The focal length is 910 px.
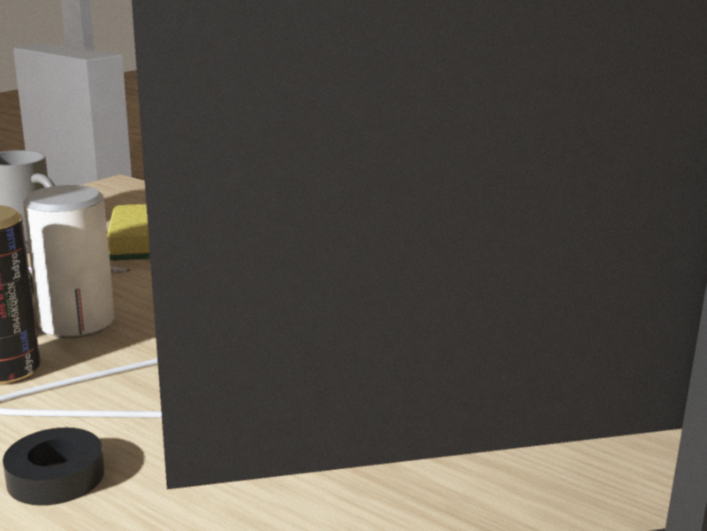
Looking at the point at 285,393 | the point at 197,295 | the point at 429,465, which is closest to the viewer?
the point at 197,295

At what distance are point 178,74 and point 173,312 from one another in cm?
8.7

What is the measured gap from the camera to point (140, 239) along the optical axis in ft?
3.171

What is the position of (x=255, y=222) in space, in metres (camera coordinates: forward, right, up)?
(0.330, -0.035, 0.015)

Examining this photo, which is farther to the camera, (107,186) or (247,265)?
(107,186)

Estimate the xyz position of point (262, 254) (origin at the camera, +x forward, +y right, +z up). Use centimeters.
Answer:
(33.5, -3.3, 0.4)

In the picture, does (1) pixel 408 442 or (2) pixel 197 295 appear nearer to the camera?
(2) pixel 197 295

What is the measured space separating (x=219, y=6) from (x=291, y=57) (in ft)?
0.096

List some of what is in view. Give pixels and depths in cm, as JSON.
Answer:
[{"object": "can", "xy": [70, 260], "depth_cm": 76.8}]

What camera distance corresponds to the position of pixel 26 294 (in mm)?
710

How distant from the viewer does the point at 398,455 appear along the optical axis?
0.381m

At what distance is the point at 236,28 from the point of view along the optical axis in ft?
0.996

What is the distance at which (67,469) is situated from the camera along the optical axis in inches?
22.90

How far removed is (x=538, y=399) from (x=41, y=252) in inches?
20.28

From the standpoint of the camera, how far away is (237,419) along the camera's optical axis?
0.358 metres

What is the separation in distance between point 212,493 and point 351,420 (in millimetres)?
255

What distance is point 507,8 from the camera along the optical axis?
32.2 centimetres

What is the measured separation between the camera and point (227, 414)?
356 mm
